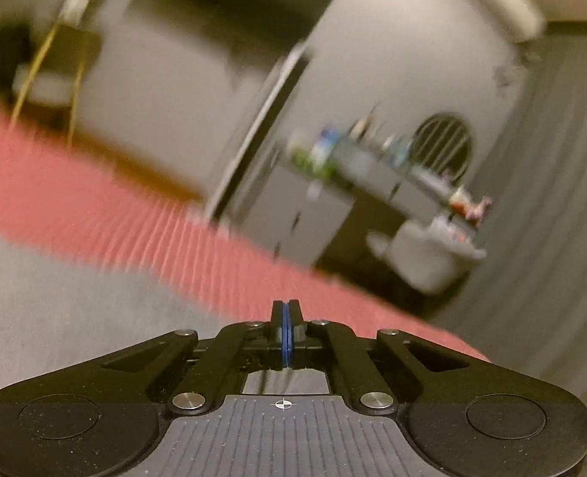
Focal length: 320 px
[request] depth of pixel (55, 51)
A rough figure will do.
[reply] 4 feet
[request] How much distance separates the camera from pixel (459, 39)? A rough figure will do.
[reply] 5 feet
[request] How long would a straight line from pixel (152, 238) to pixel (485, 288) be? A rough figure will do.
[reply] 5 feet
